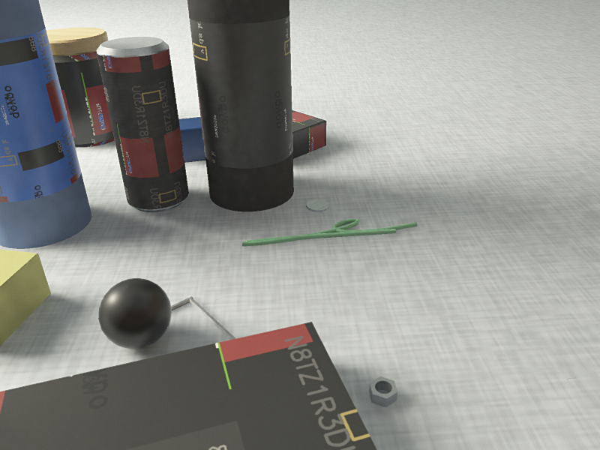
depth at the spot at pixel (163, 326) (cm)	29
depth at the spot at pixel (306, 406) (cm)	23
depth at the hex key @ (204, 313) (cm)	33
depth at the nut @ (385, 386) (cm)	27
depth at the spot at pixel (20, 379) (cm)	28
